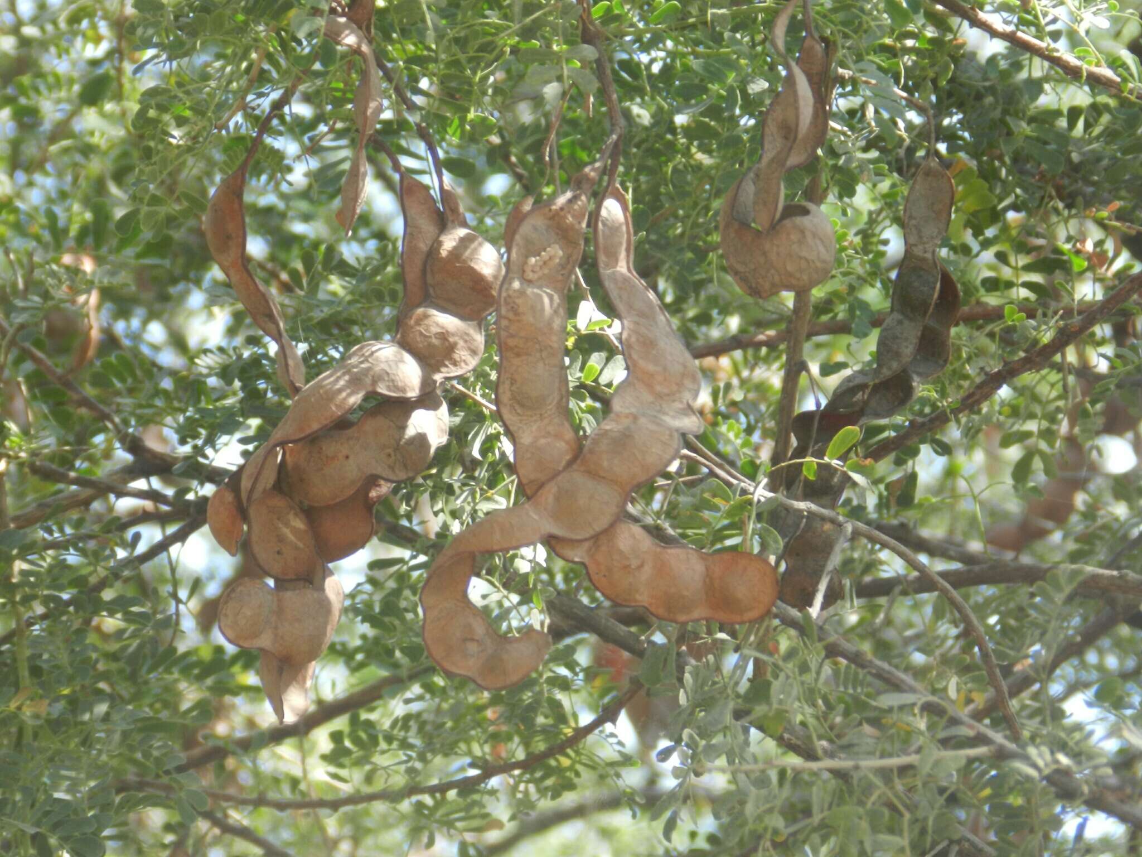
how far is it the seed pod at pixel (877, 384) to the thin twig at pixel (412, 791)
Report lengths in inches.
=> 7.2 inches
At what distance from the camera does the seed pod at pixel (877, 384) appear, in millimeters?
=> 482 millimeters
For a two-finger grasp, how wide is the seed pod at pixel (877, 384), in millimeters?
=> 17 millimeters
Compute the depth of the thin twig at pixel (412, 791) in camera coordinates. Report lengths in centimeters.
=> 55.5 centimeters
